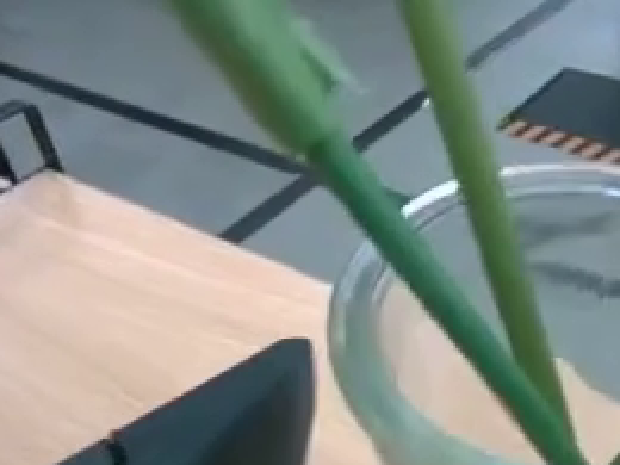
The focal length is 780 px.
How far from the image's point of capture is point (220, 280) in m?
0.301

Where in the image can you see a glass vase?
(418, 423)

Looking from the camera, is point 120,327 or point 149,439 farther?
point 120,327

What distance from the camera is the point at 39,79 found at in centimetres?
281.6

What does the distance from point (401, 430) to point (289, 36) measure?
0.041 metres

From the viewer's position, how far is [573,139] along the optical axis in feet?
6.996

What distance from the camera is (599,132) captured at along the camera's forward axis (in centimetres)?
214.1

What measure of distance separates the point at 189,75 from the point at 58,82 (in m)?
0.425

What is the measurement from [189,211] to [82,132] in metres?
0.588

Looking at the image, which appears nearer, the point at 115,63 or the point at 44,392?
the point at 44,392

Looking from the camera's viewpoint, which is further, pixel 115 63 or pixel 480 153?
pixel 115 63

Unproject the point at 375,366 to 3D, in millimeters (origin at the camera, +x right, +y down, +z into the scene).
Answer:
(8, 15, 87)

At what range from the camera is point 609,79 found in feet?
7.799

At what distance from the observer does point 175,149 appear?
2.395 m

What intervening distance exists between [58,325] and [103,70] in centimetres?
265.3

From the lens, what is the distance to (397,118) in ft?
7.739

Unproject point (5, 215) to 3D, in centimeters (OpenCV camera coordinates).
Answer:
(-12.1, -0.7, 35.2)

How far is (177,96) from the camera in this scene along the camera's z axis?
2.623 metres
